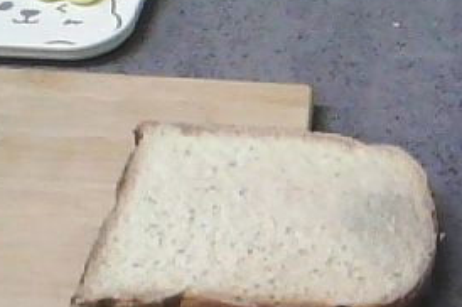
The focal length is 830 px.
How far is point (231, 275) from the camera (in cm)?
32.0
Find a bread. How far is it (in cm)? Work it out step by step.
Position in the image: (262, 233)
Edges: (101, 227), (436, 241)
Apparent size = √((436 - 101)² + (241 - 227)²) = 335 px
True size ≈ 13.6 cm
Distance = focal length × true size / apparent size = 830 × 13.6 / 335 = 33.7 cm
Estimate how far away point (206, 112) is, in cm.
42.3
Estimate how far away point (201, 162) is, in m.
0.368
